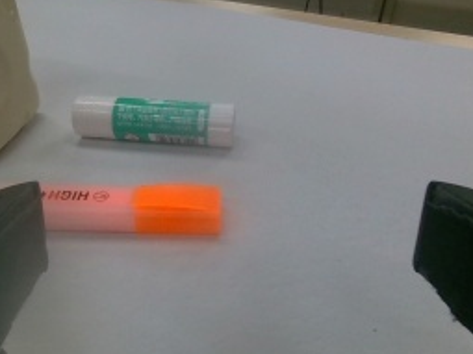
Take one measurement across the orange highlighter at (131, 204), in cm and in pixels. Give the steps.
True size ≈ 2.0 cm
Edge pixels: (131, 188), (131, 230)
Size in pixels = 230 − 188 = 42 px
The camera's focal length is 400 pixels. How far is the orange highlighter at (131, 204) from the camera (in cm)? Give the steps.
Depth = focal length × true size / size in pixels = 400 × 2.0 / 42 = 19.0 cm
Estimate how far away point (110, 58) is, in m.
0.352
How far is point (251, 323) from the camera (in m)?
0.151
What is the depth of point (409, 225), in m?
0.189
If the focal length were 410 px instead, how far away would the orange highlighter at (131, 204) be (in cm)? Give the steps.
Depth = focal length × true size / size in pixels = 410 × 2.0 / 42 = 19.5 cm
